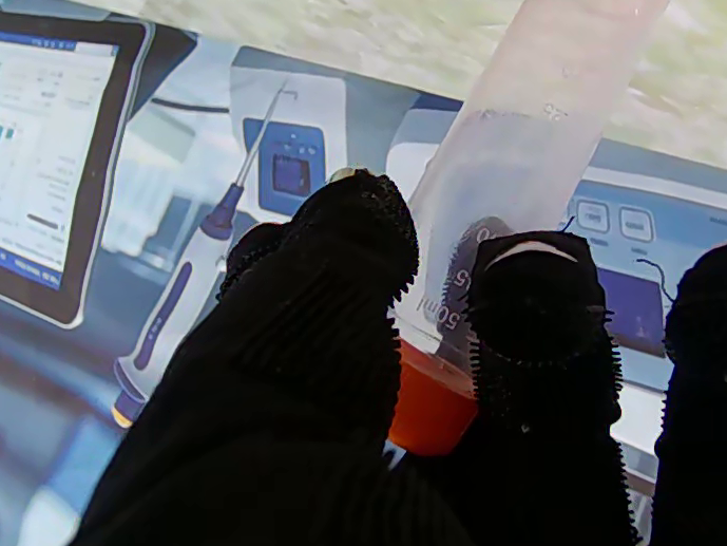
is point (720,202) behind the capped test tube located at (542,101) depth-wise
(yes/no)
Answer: Yes.
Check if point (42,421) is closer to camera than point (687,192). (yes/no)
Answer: No.
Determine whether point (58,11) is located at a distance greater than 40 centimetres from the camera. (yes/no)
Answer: Yes.
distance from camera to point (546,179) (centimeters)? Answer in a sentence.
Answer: The distance from the camera to point (546,179) is 12.7 centimetres.
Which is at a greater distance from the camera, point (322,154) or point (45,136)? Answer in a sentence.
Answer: Between point (322,154) and point (45,136), the one lying at greater depth is point (45,136).
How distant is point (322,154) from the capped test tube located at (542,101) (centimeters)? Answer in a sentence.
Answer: The Euclidean distance from the capped test tube located at (542,101) to point (322,154) measures 50.5 centimetres.
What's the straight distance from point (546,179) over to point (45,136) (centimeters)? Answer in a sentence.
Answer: Going straight from point (546,179) to point (45,136) covers 80.9 centimetres.
